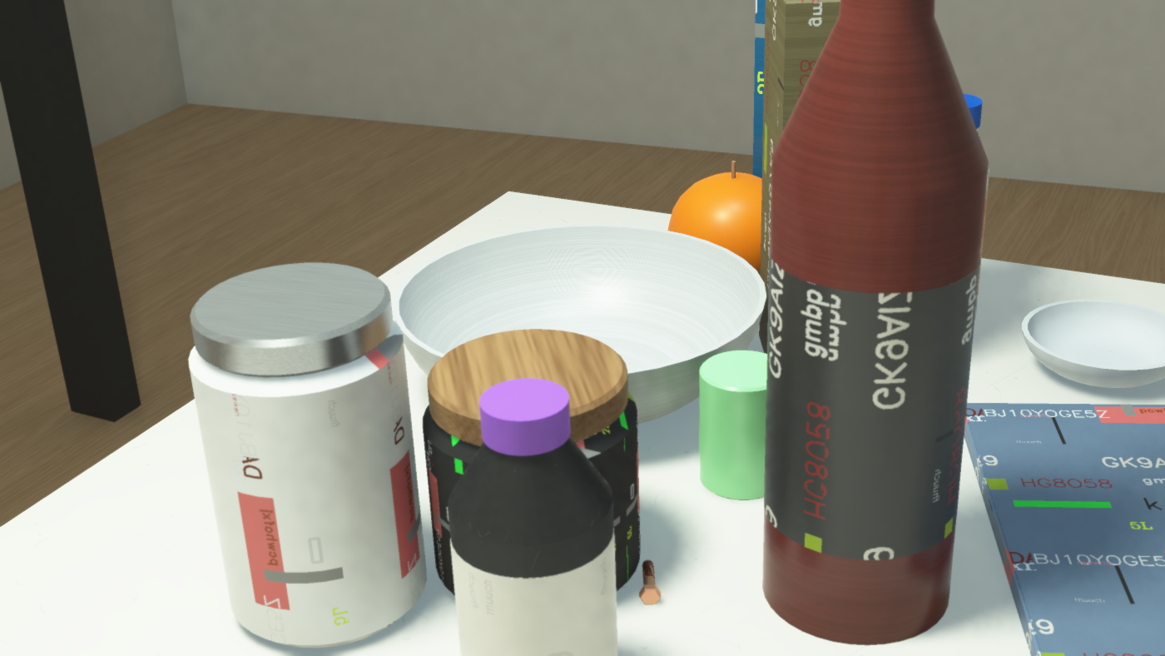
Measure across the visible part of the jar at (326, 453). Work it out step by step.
Real size ≈ 7.8 cm
Opposite edges: (206, 465), (413, 445)
Size in pixels = sqrt((413 - 206)^2 + (465 - 445)^2) = 208 px
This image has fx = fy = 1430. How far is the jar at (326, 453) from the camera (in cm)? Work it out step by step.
Distance = focal length * real size / size in pixels = 1430 * 7.8 / 208 = 53.6 cm
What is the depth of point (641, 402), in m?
0.664
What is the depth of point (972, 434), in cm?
68.2
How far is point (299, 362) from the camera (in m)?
0.511
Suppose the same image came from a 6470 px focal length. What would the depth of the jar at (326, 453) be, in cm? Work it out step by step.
Distance = focal length * real size / size in pixels = 6470 * 7.8 / 208 = 242.6 cm
